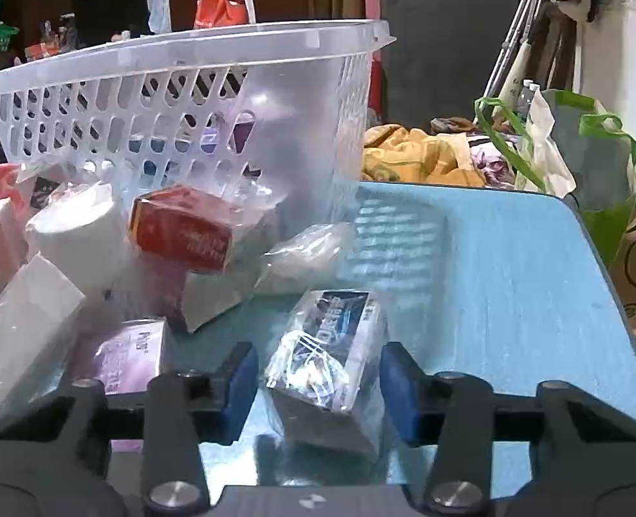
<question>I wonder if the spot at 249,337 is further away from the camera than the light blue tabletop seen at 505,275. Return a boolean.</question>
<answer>false</answer>
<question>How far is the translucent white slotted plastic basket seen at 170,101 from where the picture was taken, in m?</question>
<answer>0.233 m</answer>
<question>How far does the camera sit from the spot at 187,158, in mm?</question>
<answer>250 mm</answer>
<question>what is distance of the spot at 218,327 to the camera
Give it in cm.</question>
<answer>22.5 cm</answer>
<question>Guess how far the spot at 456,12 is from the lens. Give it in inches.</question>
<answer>88.9 in</answer>
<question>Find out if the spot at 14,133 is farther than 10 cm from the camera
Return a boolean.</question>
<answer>true</answer>
